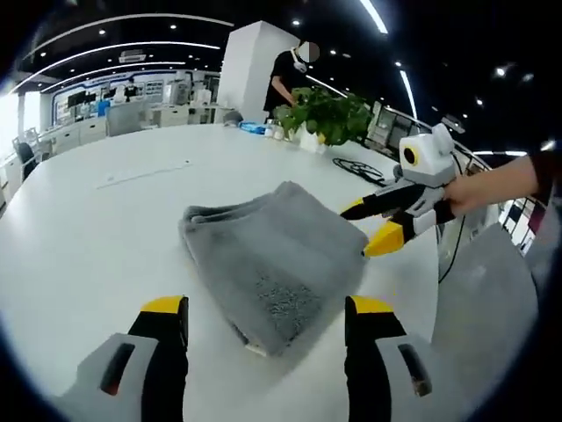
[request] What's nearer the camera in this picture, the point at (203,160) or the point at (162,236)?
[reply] the point at (162,236)
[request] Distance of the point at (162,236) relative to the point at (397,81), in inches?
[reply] 212.1 inches
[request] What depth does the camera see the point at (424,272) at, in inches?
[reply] 9.4 inches
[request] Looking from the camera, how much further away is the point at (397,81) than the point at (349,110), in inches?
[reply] 93.2 inches
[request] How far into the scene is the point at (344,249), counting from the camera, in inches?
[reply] 7.7 inches
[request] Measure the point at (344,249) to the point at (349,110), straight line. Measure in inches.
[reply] 24.8 inches
